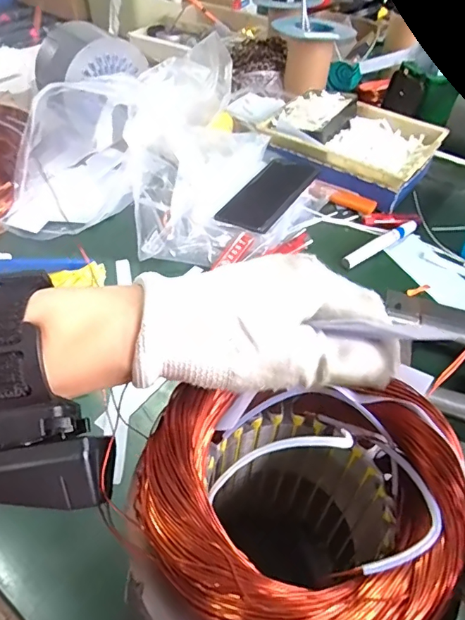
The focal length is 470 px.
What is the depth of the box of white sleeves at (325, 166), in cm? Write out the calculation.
Opposite edges: (226, 108), (418, 183)
True size parallel to the image plane ≈ 32.1 cm
Size in pixels = √((418 - 226)² + (183 - 108)²) = 206 px
Depth = focal length · true size / size in pixels = 470 · 32.1 / 206 = 73.2 cm
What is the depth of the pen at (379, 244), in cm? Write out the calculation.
Opposite edges: (342, 265), (417, 223)
True size parallel to the image plane ≈ 11.2 cm
Size in pixels = √((417 - 342)² + (265 - 223)²) = 86 px
Depth = focal length · true size / size in pixels = 470 · 11.2 / 86 = 61.2 cm
